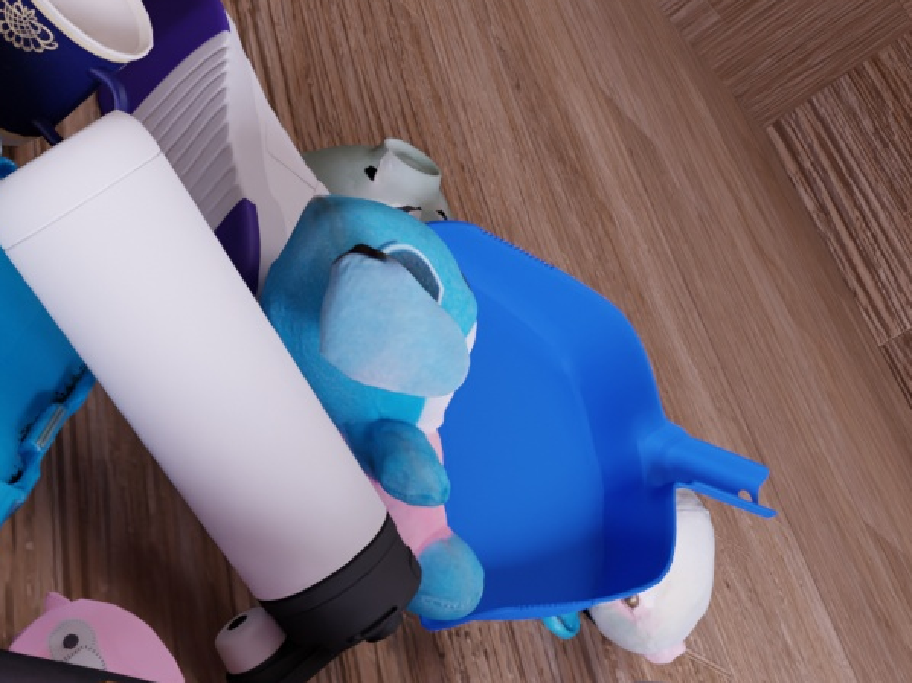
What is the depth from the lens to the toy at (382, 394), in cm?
65.6
